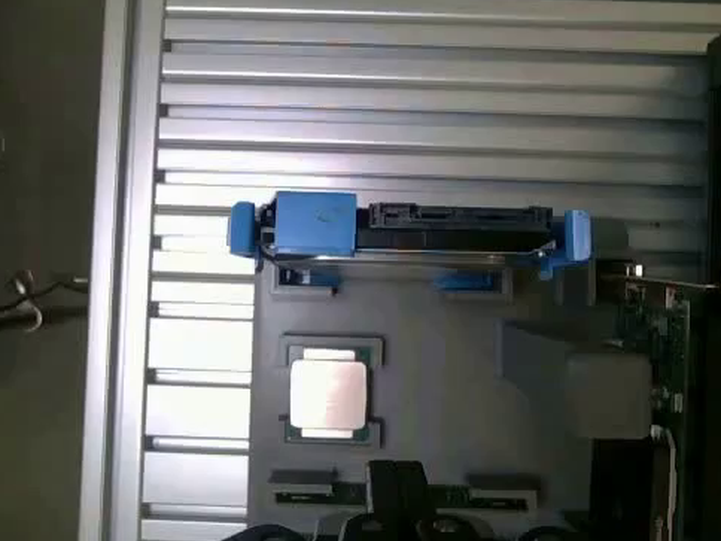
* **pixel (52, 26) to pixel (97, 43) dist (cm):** 10.7
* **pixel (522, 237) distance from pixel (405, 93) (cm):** 18.4
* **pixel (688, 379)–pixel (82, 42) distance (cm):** 128.2
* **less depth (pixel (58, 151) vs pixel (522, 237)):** pixel (522, 237)
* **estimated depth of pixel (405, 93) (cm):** 34.7
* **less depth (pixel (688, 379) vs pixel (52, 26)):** pixel (688, 379)
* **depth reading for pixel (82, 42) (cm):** 118.4
